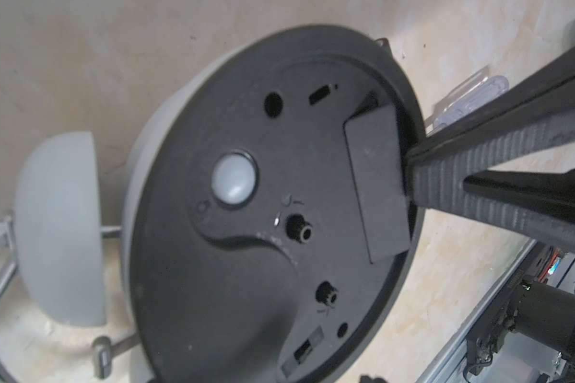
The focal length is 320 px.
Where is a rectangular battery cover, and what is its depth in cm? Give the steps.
Position in the image: (374, 183)
Opposite edges: (368, 111), (389, 257)
Size in the image = √((389 − 368)² + (257 − 111)²) = 148 px
True size ≈ 4.9 cm
Depth = focal length × true size ÷ size in the image = 320 × 4.9 ÷ 148 = 10.6 cm
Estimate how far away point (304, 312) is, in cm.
10.3
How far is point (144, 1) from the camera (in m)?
0.10
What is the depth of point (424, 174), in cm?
9.8
